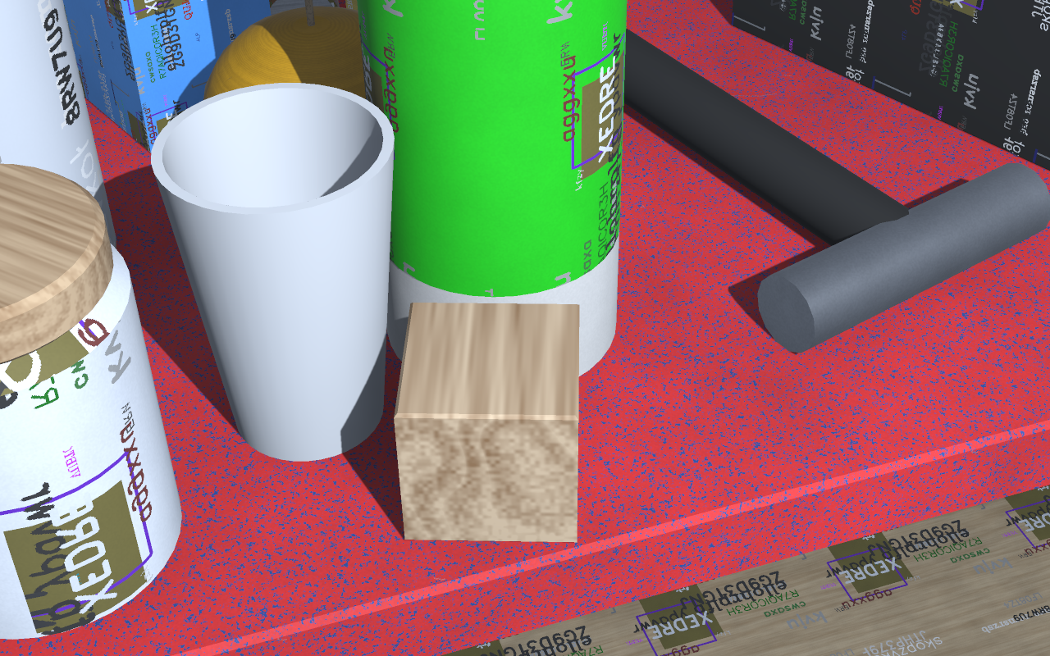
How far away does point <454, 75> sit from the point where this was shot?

about 16.1 in

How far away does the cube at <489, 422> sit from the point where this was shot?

about 15.9 in

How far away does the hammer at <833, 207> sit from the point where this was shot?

about 20.6 in

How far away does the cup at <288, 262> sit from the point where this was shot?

about 15.9 in

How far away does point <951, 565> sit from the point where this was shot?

about 62.2 in

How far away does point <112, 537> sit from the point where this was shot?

about 15.6 in

